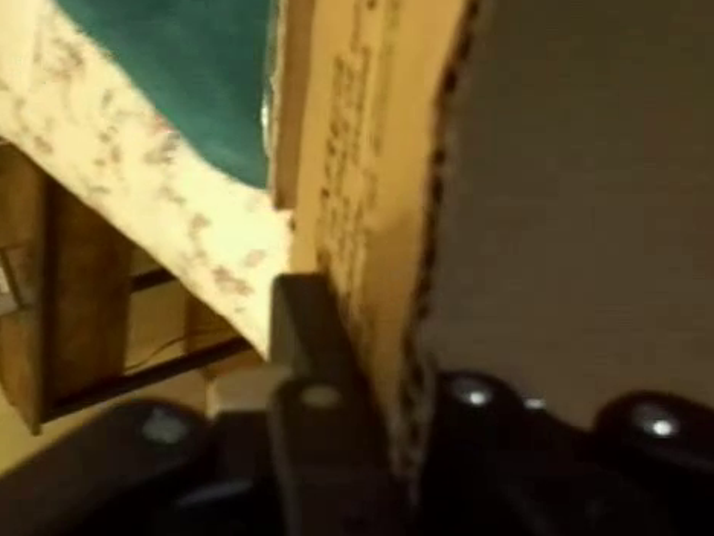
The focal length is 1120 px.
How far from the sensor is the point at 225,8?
29.2 cm

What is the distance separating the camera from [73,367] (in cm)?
203.3

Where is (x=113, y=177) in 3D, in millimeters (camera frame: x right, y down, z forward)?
(-242, -90, 1097)

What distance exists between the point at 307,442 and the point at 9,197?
6.092 feet

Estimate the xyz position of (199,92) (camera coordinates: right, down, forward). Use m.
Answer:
(-0.046, -0.051, 0.323)

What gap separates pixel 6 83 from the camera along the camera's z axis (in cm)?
126.6

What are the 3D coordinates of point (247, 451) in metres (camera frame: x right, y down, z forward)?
(-0.012, 0.020, 0.125)

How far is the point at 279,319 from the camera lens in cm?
15.8

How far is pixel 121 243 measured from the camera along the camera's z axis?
195.8cm

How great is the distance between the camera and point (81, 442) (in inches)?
4.50

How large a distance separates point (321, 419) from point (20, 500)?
35mm

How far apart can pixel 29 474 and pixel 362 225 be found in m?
0.06

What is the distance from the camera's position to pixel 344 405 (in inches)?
5.01

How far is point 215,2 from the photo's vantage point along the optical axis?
0.29 metres

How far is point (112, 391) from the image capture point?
84.77 inches
